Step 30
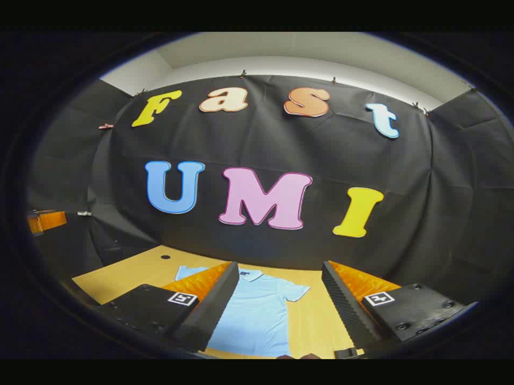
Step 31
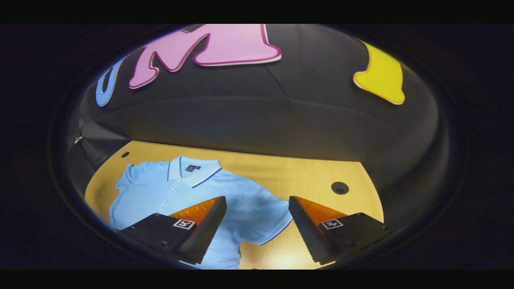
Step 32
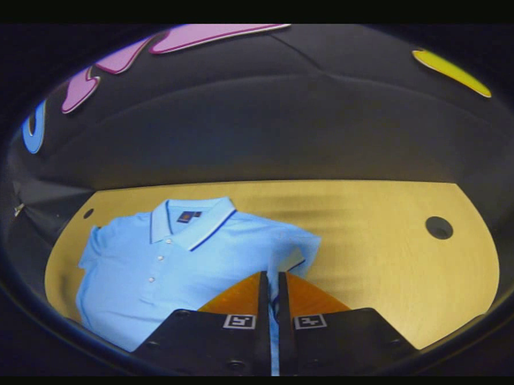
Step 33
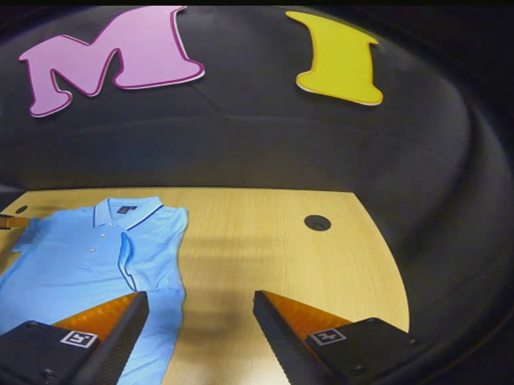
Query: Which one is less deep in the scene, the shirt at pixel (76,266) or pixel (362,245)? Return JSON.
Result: {"estimate": "shirt at pixel (76,266)"}
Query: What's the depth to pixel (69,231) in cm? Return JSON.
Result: {"estimate_cm": 29.6}
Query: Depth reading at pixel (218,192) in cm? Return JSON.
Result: {"estimate_cm": 48.4}
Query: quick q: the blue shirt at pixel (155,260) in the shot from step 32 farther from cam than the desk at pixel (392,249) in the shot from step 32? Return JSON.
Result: {"estimate": true}
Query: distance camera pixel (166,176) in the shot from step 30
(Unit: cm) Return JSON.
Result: {"estimate_cm": 67.9}
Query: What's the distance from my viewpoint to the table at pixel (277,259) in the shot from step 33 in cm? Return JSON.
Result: {"estimate_cm": 32.3}
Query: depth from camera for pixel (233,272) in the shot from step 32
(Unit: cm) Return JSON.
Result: {"estimate_cm": 19.6}
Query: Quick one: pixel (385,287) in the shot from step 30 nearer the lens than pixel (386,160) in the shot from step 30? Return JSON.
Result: {"estimate": true}
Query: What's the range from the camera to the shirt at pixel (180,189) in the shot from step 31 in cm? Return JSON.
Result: {"estimate_cm": 25.1}
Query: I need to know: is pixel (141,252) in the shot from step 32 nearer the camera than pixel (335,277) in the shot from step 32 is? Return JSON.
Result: {"estimate": false}
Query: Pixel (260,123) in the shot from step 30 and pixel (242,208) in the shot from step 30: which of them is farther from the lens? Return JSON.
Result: {"estimate": "pixel (242,208) in the shot from step 30"}
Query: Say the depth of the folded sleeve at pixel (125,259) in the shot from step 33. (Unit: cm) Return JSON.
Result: {"estimate_cm": 26.6}
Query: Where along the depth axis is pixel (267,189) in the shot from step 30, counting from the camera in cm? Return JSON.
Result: {"estimate_cm": 63.0}
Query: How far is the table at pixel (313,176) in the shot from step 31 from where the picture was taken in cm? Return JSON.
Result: {"estimate_cm": 30.6}
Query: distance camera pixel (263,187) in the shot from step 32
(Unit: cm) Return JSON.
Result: {"estimate_cm": 31.6}
